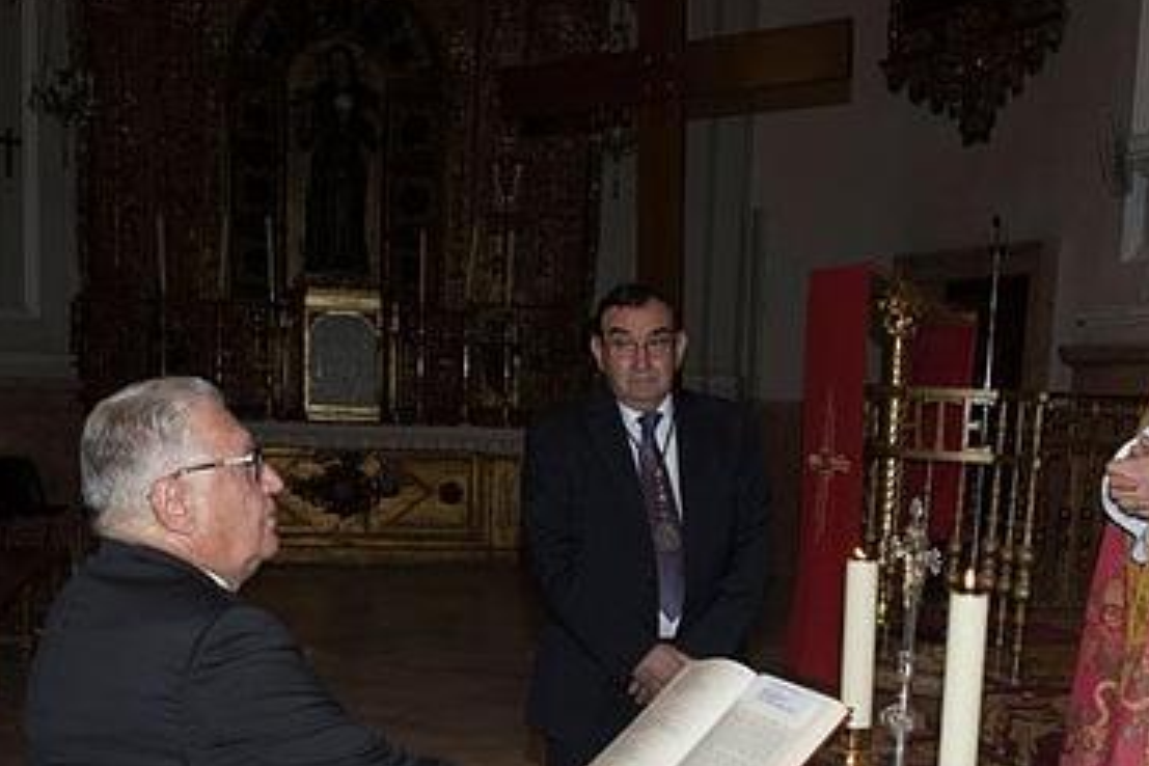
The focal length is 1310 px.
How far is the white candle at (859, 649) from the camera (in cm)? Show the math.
Endpoints: (860, 548), (852, 729)
True size: about 28.3 cm
Size in pixels = sqrt((860 - 852)^2 + (729 - 548)^2) = 181 px
Depth = focal length * true size / size in pixels = 1310 * 28.3 / 181 = 204.8 cm
